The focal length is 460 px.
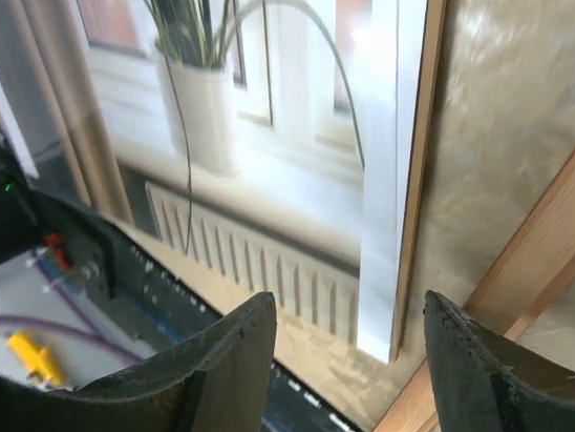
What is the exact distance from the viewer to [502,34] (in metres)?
0.109

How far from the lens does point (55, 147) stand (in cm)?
31.9

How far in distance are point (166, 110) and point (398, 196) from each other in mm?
122

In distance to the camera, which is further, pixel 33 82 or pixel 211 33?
pixel 33 82

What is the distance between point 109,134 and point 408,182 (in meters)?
0.182

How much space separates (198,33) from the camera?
0.595 ft

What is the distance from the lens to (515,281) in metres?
0.136

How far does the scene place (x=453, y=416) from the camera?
9.5cm

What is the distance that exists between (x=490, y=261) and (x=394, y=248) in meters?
0.035

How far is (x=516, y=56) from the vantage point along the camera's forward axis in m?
0.109

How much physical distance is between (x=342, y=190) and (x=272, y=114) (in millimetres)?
39

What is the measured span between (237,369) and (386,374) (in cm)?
12.9

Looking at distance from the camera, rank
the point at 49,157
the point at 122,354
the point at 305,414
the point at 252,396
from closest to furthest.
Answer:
the point at 252,396 < the point at 305,414 < the point at 49,157 < the point at 122,354

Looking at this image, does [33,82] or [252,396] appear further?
[33,82]

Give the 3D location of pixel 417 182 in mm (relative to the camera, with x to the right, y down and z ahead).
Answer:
(43, -11, 145)

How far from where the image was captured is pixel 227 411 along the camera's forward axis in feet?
0.296

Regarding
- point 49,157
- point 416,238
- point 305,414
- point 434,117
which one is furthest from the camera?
point 49,157

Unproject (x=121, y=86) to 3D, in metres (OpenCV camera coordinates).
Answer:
(-0.079, -0.062, 0.234)

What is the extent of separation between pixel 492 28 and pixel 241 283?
17.9cm

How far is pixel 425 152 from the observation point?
0.139 m

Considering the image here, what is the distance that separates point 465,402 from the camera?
85 mm

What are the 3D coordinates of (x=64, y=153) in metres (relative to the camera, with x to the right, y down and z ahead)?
(-0.141, -0.039, 0.314)

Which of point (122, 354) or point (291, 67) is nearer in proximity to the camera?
point (291, 67)
